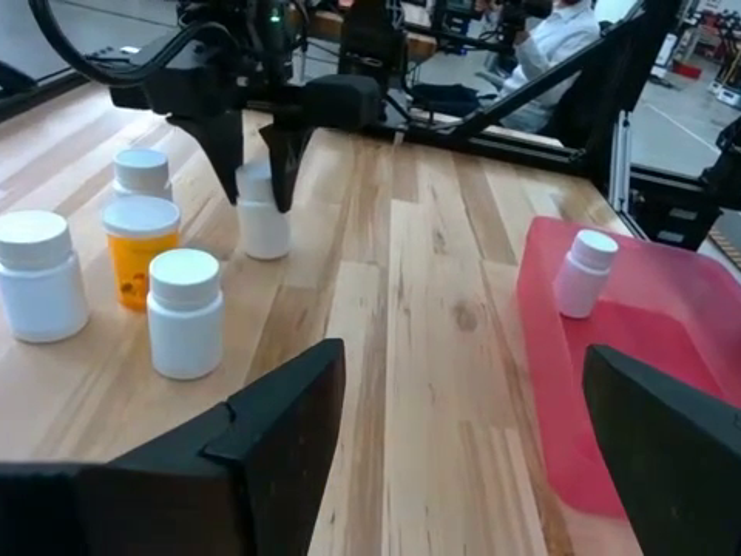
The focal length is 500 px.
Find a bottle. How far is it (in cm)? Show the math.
Pixel: (33, 263)
Edge pixels: (22, 211), (54, 340)
Apparent size = sqrt((54 - 22)^2 + (340 - 211)^2) = 133 px
Actual size ≈ 7.7 cm
Depth = focal length * actual size / apparent size = 500 * 7.7 / 133 = 28.9 cm
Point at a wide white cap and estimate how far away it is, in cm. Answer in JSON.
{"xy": [139, 215], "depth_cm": 31.6}
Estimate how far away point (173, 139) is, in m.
0.571
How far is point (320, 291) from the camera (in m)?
0.402
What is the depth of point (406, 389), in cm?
33.5
